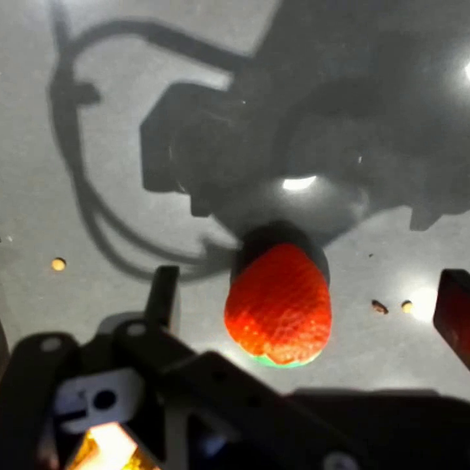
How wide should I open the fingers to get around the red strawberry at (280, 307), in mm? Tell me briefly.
Edge to edge, the red strawberry at (280, 307) spans 45 millimeters.
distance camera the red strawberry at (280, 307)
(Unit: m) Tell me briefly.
The red strawberry at (280, 307) sits 0.184 meters from the camera.
